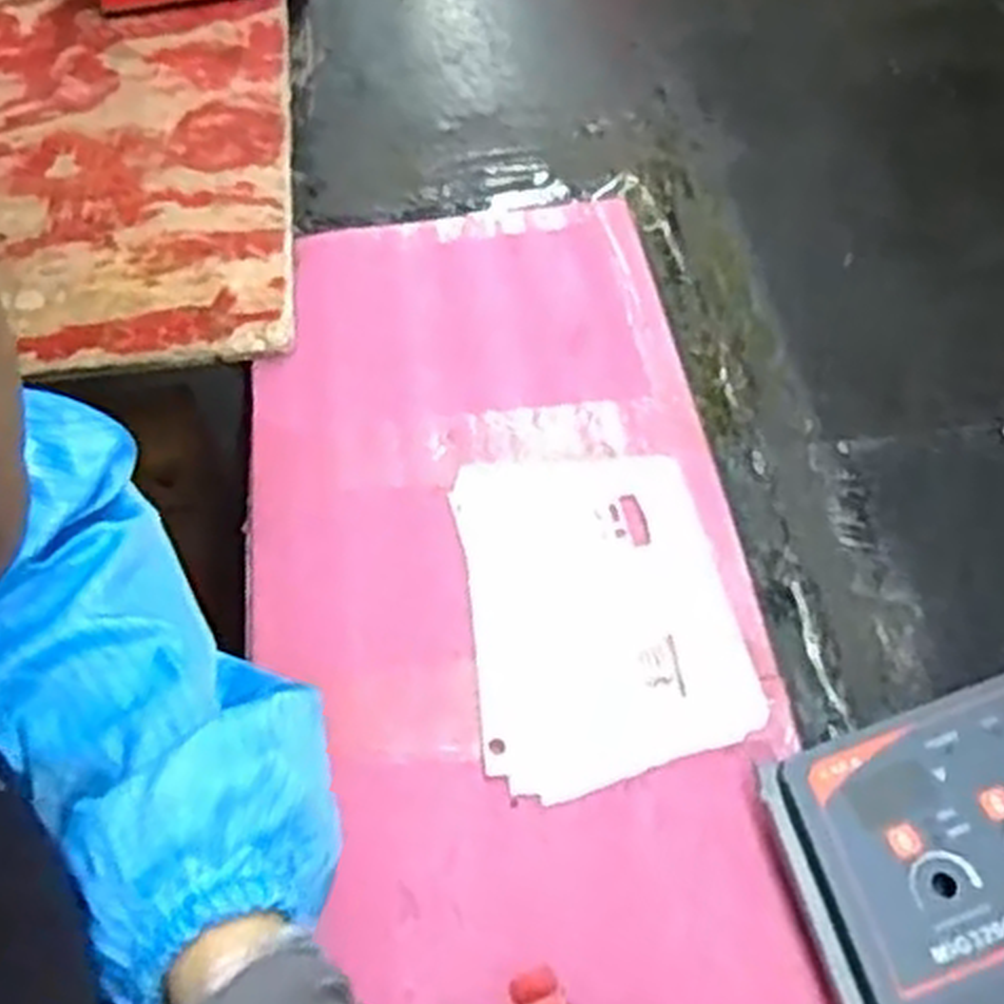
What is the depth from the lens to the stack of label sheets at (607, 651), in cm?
65.2
